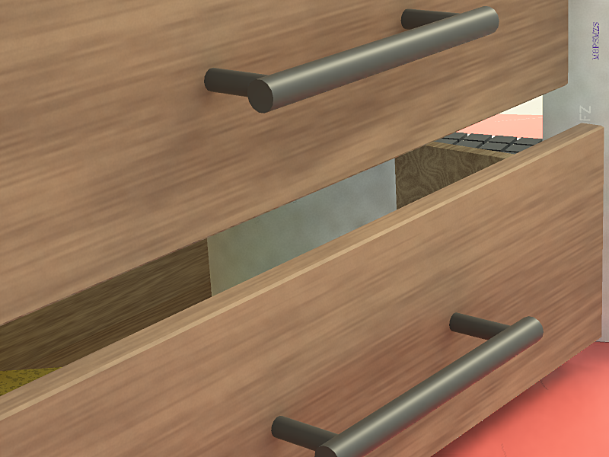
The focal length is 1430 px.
- how much farther the spot at pixel (534, 266) is than the spot at pixel (212, 314): 6.2 inches.
- how much farther the spot at pixel (160, 289) is than the spot at pixel (432, 102): 7.1 inches.
- how much farther the spot at pixel (416, 188) is than the spot at pixel (149, 436): 10.6 inches.
- direct distance the spot at pixel (416, 188)–the spot at pixel (160, 289): 5.8 inches.
- camera range to the spot at pixel (113, 363): 17.1 inches.
